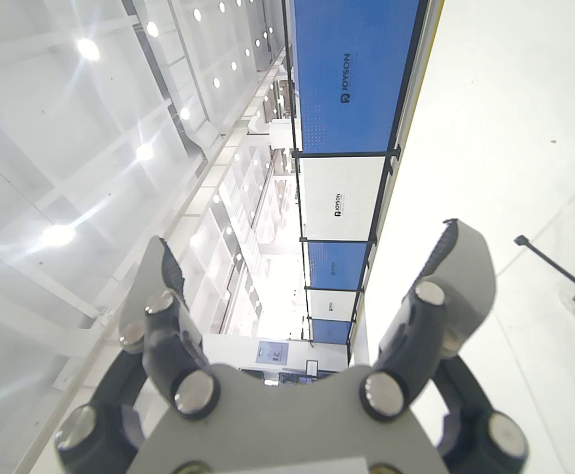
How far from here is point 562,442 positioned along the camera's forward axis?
149mm

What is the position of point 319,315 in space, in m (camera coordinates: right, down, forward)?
(0.691, 1.477, 4.791)

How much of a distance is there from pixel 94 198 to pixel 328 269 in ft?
12.821

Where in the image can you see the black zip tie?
(571, 279)

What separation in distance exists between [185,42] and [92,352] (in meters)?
5.971

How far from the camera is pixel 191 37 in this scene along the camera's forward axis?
15.940ft

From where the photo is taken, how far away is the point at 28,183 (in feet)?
10.413

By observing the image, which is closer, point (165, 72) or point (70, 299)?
point (70, 299)

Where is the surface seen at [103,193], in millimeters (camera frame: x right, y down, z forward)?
(-2997, -739, 4172)

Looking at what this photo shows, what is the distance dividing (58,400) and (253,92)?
8023mm

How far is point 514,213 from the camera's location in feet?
0.611

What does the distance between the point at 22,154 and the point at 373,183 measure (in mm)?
4189

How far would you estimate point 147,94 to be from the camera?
4414mm

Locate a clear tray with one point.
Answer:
(545,358)

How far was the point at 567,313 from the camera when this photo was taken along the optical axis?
0.145m

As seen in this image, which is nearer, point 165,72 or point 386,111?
point 386,111

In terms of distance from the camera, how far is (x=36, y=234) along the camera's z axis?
338.6 centimetres

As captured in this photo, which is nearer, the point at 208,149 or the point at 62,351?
the point at 62,351

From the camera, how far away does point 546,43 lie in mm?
151
